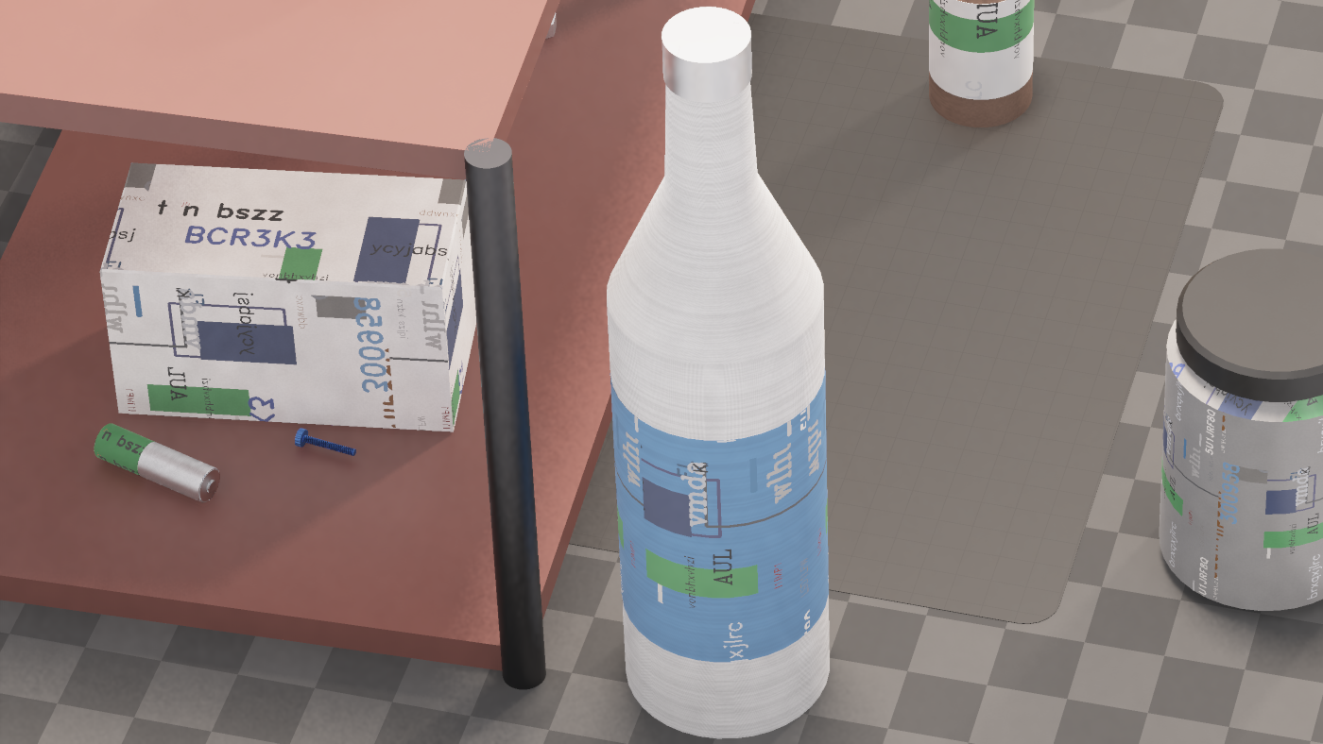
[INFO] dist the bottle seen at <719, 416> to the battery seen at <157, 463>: 0.9 feet
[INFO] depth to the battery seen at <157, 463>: 6.9 feet
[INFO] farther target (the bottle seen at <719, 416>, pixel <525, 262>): pixel <525, 262>
